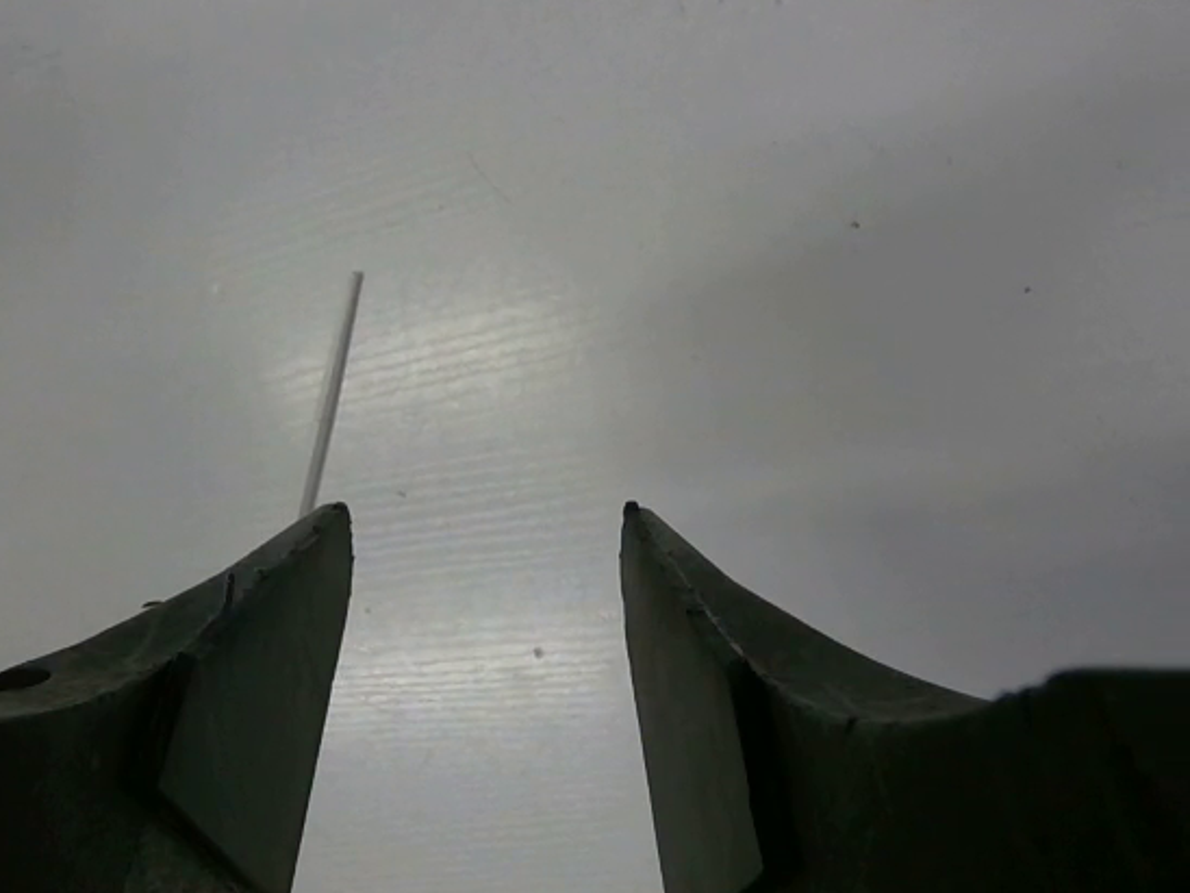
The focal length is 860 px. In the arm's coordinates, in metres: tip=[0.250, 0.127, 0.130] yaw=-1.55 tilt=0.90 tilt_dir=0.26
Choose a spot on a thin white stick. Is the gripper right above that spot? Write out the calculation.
Thin white stick: pixel (357, 277)
Going straight down, the gripper lands at: (613, 480)
Offset right in the image ≈ -0.087 m
Offset up in the image ≈ 0.067 m
Image right, in the arm's axes = (cos(yaw), sin(yaw)) = (cos(-1.55), sin(-1.55)) = (0.021, -1.000)
Image up, in the arm's axes = (-sin(yaw), cos(yaw)) = (1.000, 0.021)
Move = offset right × image right + offset up × image up = -0.087 × (0.021, -1.000) + 0.067 × (1.000, 0.021) = (0.065, 0.088) m
New position = tip + move = (0.250, 0.127) + (0.065, 0.088) = (0.315, 0.215) m
Distance to move = √(0.065² + 0.088²) = 0.109 m
Lined up (within 0.02 m)? 0.109 ≥ 0.02, so no
